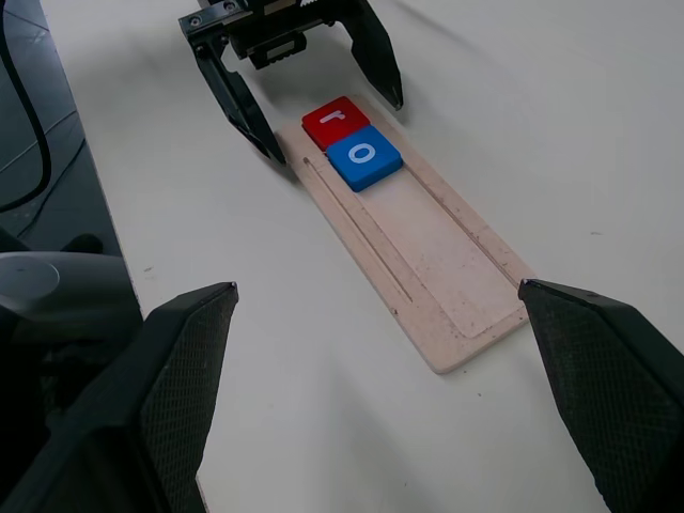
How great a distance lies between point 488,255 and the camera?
0.202 m

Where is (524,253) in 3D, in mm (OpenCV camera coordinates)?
(90, -1, 200)

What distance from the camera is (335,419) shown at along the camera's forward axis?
0.590ft

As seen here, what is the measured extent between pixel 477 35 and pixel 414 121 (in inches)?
3.59

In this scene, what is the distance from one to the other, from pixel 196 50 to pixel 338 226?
119mm

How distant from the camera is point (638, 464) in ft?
0.206

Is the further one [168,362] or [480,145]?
[480,145]

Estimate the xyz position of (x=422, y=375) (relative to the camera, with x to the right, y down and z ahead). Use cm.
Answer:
(3.8, 5.3, 18.3)

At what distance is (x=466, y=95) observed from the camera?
0.848 ft

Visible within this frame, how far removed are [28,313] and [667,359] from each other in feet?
1.507

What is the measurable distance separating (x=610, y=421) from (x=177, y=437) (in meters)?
0.071

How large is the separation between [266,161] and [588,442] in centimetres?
22.2

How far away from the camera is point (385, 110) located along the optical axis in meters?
0.261

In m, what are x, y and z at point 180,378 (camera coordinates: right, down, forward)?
(-0.025, 0.020, 0.067)

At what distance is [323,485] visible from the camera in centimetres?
16.8

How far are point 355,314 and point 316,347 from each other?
2.4 cm

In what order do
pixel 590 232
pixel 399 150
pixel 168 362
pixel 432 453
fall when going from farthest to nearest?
pixel 399 150 > pixel 590 232 > pixel 432 453 > pixel 168 362

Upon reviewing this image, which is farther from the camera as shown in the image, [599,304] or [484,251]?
[484,251]

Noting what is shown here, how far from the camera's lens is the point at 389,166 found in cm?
22.7

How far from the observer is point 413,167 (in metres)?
0.235

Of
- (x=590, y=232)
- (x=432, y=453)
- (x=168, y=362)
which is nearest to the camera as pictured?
(x=168, y=362)

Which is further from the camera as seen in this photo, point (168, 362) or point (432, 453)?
point (432, 453)

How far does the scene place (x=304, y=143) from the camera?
0.844ft
